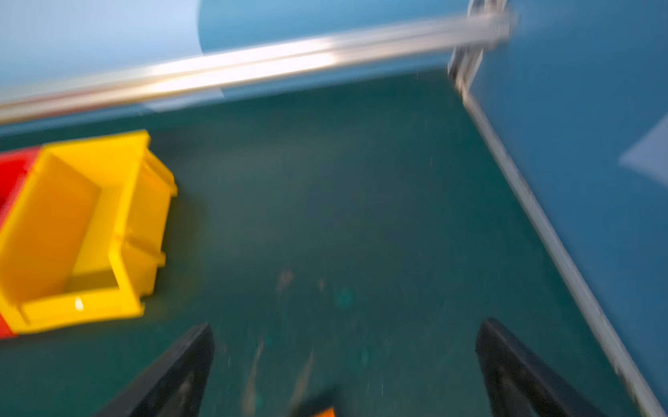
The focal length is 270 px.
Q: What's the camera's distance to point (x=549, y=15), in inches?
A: about 11.9 inches
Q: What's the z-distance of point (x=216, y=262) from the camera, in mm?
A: about 318 millimetres
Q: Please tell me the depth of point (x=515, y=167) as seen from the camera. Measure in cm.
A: about 35.9 centimetres
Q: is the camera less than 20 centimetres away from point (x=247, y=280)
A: no
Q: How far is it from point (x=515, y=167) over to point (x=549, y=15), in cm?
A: about 17.3 centimetres
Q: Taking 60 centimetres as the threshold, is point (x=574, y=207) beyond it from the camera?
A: no
